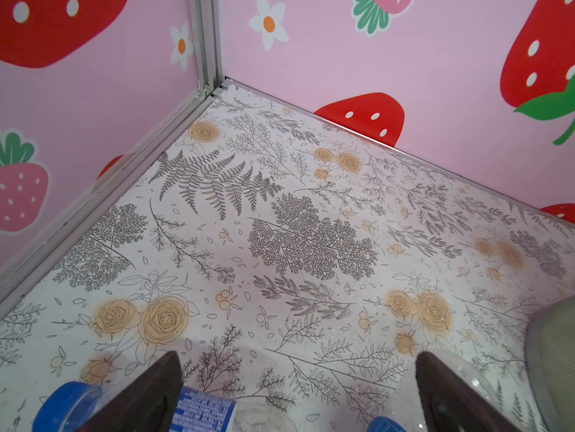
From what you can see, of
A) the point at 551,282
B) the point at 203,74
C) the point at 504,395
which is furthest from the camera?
the point at 203,74

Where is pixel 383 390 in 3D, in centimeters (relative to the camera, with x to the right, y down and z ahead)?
(8.9, 15.0, 21.2)

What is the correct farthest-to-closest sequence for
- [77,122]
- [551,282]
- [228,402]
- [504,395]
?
1. [551,282]
2. [77,122]
3. [504,395]
4. [228,402]

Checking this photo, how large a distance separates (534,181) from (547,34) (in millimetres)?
212

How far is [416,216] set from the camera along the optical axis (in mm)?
334

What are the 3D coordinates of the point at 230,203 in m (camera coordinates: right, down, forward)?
(-0.068, -0.013, 0.297)

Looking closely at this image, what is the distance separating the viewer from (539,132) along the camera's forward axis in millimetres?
343

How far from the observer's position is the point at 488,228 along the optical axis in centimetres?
34.5

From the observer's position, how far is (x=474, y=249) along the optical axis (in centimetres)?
31.8

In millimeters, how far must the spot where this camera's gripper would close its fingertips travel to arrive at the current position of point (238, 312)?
152

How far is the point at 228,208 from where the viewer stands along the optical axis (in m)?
0.292

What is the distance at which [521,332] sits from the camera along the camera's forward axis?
263mm

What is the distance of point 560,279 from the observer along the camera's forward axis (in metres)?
0.314

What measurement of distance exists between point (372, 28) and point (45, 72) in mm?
371

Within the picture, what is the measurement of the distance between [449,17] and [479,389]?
40.0 centimetres

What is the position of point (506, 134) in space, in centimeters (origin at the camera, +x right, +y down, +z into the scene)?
(34.0, -11.7, 36.0)

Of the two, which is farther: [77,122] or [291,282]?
[77,122]

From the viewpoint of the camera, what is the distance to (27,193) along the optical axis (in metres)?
0.254

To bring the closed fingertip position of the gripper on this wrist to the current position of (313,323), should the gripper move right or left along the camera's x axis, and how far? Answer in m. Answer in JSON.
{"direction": "right", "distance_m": 0.022}

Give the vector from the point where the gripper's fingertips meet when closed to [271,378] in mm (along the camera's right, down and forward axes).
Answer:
(-18, 77, 114)

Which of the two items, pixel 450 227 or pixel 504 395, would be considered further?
pixel 450 227

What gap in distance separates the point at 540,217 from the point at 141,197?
593mm

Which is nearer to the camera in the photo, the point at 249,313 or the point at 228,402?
the point at 228,402

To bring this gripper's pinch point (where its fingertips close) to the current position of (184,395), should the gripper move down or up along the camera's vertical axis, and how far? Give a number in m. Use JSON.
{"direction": "down", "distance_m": 0.055}

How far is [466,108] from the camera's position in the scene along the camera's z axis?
358 mm

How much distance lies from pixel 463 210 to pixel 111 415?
1.430 feet

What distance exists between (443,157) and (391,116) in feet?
0.389
